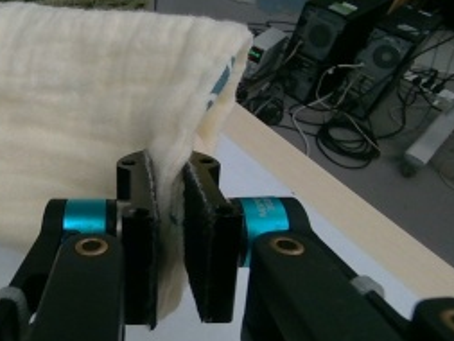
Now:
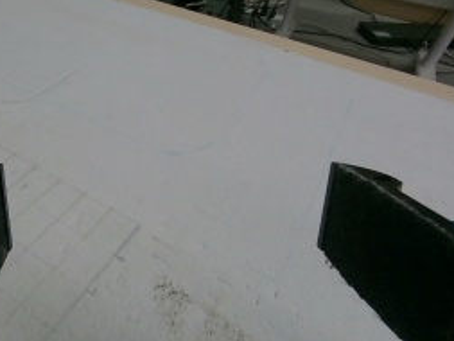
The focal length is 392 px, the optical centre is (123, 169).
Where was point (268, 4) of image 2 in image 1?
[439, 74]
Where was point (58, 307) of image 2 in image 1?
out of view
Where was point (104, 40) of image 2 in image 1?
hidden
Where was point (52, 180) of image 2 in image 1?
out of view
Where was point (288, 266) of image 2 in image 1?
out of view
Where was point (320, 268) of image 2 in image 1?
out of view
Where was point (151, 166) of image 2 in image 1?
out of view
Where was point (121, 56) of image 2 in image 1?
out of view
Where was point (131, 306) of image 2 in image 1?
out of view
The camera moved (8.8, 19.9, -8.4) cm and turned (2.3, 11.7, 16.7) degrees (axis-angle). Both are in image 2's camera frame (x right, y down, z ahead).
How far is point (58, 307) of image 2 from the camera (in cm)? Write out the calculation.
In image 1: out of view, so can't triangulate
Depth by eye ≈ 18.0 cm
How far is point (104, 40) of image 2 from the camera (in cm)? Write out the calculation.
In image 1: hidden, so can't triangulate
Depth by eye ≈ 37.5 cm
